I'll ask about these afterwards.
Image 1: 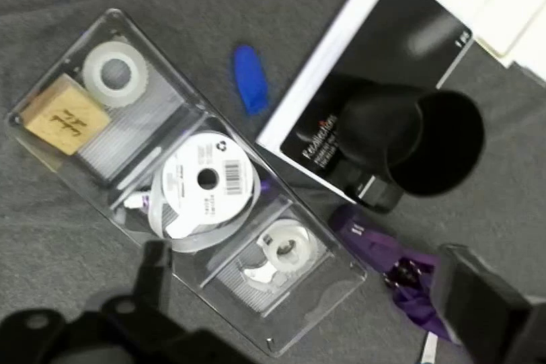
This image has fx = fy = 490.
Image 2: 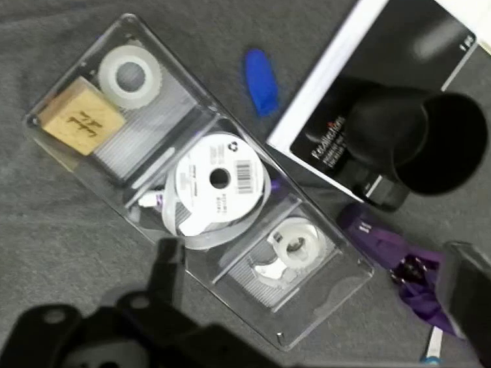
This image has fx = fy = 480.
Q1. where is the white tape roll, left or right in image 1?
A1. left

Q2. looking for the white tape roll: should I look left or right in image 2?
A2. left

